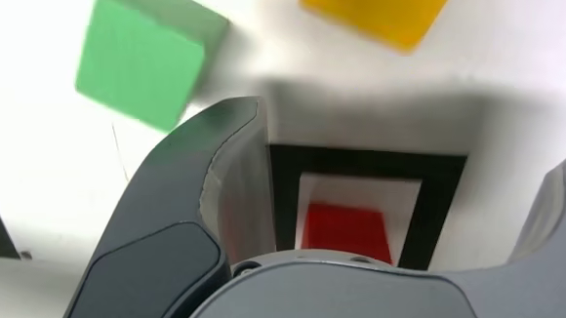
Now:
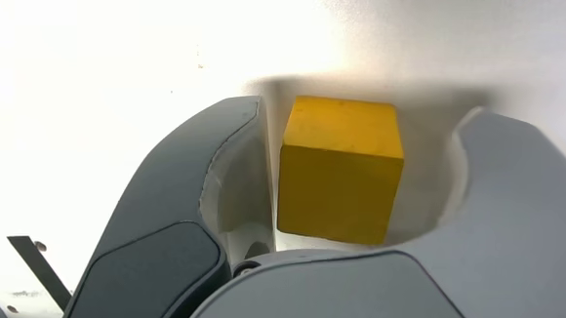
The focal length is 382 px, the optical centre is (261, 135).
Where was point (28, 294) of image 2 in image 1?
out of view
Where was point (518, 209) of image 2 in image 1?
out of view
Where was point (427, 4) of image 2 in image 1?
out of view
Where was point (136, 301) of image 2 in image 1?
on the gripper
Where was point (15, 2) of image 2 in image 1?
out of view
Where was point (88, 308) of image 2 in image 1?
on the gripper
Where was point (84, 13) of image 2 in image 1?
out of view
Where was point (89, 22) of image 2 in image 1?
out of view
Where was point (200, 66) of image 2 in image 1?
out of view
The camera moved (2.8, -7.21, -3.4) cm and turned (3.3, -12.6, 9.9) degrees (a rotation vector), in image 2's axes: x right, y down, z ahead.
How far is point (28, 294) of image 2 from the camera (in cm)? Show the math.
Same point in image 1: out of view, so can't triangulate
Estimated depth ≈ 29.0 cm
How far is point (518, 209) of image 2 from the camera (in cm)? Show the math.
Same point in image 1: out of view, so can't triangulate
Estimated depth ≈ 6.8 cm
